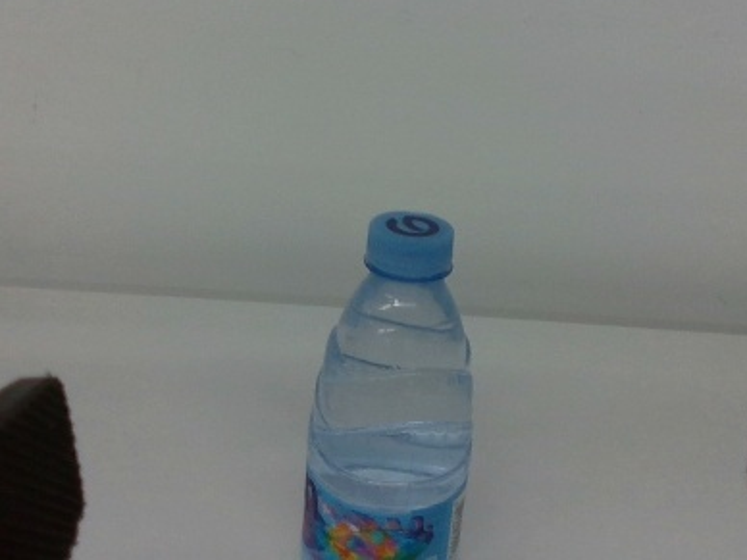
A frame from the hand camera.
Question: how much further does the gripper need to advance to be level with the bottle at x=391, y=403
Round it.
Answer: Approximately 20 cm

